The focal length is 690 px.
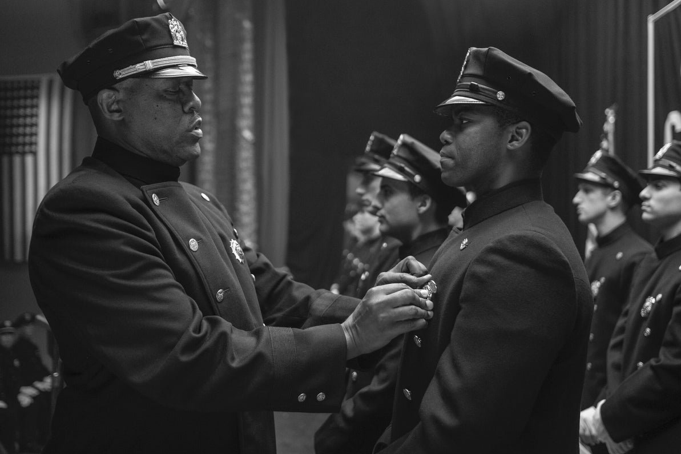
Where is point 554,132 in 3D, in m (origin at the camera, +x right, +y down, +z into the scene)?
(0.53, -0.23, 1.72)

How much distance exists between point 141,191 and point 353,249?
523 centimetres

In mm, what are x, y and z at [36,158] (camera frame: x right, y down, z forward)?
(-1541, -347, 3475)

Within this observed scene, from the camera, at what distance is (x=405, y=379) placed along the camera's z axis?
1.77m

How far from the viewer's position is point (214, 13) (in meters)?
8.09

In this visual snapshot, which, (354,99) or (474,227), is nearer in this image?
(474,227)

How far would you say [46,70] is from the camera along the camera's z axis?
353 cm

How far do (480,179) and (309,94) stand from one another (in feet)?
23.4

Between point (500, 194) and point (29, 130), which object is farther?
point (29, 130)

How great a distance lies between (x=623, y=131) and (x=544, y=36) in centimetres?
174

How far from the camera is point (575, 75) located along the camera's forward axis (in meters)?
6.06

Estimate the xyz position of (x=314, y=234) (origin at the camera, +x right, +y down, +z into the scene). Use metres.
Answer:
(-0.33, 0.10, 8.72)

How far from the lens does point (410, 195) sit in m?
3.00

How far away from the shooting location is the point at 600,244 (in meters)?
4.64

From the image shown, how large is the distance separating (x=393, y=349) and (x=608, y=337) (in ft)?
7.20

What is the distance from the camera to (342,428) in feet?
8.02

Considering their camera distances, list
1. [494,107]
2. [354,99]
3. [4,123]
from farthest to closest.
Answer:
[354,99] → [4,123] → [494,107]

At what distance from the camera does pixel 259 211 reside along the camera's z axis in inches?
343

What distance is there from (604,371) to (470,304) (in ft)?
9.82

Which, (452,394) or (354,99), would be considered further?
(354,99)

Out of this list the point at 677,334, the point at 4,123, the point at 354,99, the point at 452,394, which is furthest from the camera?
the point at 354,99

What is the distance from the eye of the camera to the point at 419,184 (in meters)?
2.97

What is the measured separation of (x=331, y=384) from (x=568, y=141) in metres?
5.06
